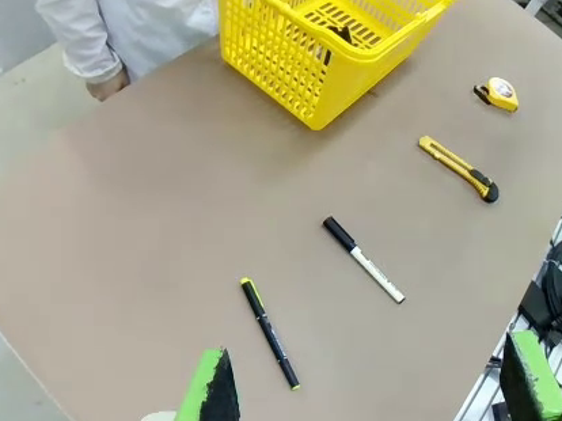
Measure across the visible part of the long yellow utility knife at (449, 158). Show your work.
Actual span: about 14.6 cm
Edge pixels: (423, 136), (497, 198)
Apparent span = sqrt((497 - 423)^2 + (198 - 136)^2) = 97 px
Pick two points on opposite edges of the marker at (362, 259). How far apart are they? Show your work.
Actual span: about 13.7 cm
Edge pixels: (326, 219), (401, 301)
Apparent span = sqrt((401 - 326)^2 + (301 - 219)^2) = 111 px
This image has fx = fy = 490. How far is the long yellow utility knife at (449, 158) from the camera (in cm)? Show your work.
Distance from the camera = focal length * actual span / apparent span = 490 * 14.6 / 97 = 73.8 cm
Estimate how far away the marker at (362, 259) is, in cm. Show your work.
Distance from the camera = focal length * actual span / apparent span = 490 * 13.7 / 111 = 60.5 cm
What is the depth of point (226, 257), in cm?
55.2
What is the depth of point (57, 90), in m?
1.67
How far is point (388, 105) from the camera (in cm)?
74.8
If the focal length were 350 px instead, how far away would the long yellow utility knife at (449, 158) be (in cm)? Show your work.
Distance from the camera = focal length * actual span / apparent span = 350 * 14.6 / 97 = 52.7 cm
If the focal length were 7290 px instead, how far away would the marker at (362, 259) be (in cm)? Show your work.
Distance from the camera = focal length * actual span / apparent span = 7290 * 13.7 / 111 = 899.8 cm
